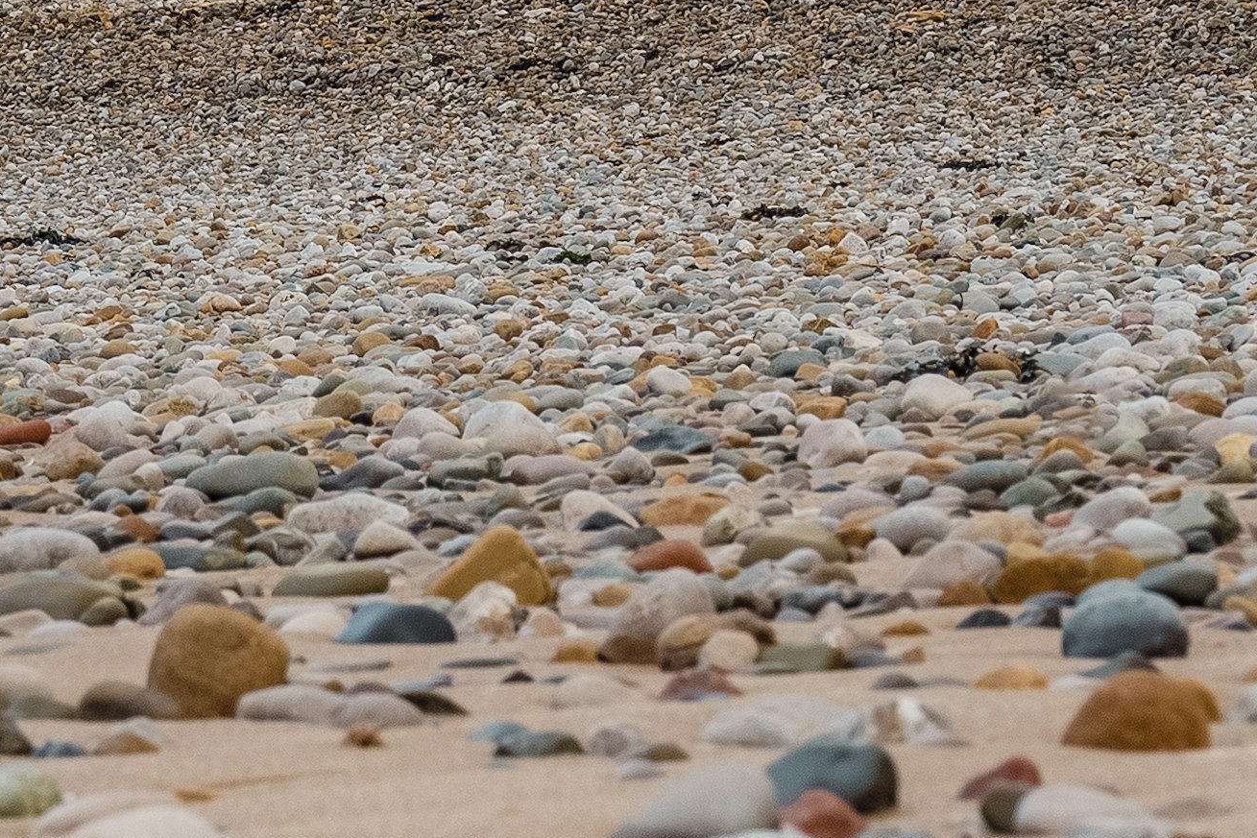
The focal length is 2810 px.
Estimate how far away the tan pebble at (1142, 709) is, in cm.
347.5
